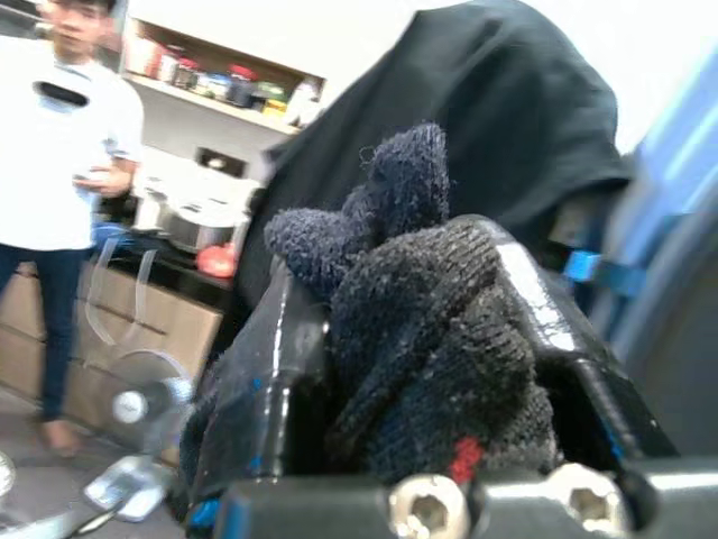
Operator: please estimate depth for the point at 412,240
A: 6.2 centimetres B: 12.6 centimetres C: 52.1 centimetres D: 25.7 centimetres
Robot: A
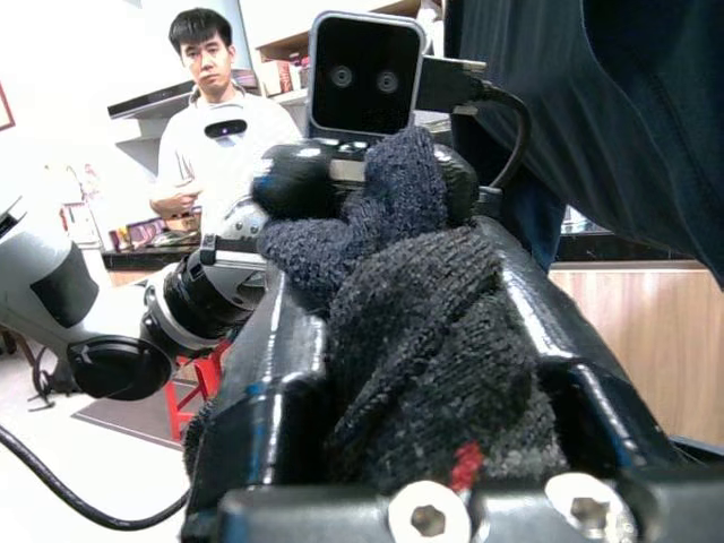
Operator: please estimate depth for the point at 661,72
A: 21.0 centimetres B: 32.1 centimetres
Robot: A
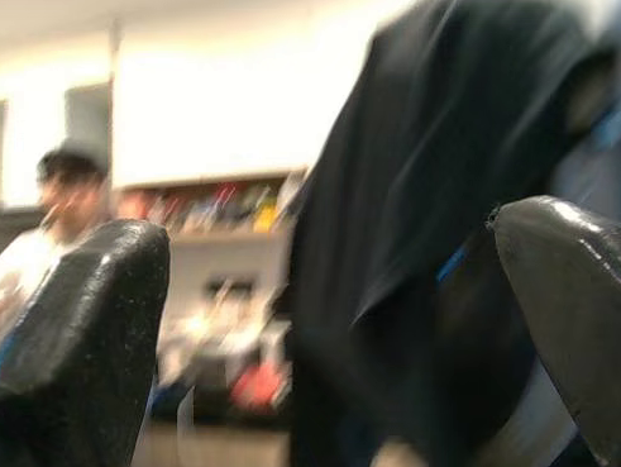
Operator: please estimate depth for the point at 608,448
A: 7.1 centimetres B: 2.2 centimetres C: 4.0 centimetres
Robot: A
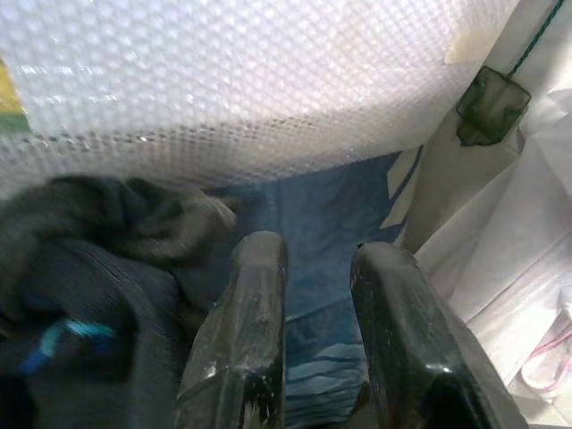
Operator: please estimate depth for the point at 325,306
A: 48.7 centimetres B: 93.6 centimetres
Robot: A
